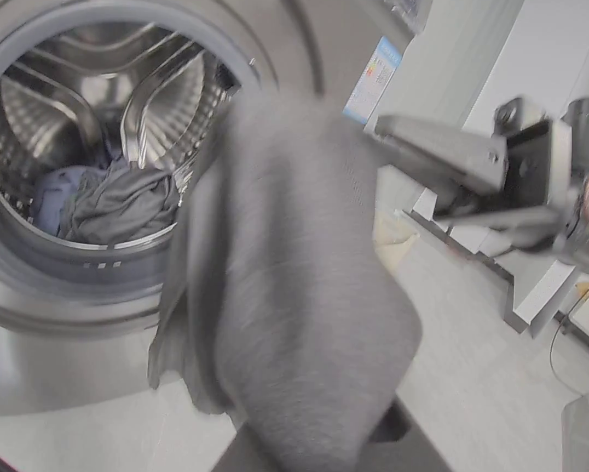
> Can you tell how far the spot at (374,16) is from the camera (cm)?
25.7 centimeters
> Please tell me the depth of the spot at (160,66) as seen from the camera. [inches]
16.2 inches
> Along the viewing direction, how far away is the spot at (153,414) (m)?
0.487 meters
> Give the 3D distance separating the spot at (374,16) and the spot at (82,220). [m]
0.451 meters
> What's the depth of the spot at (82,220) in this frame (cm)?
33.6 centimeters
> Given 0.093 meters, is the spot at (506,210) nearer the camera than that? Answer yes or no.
no
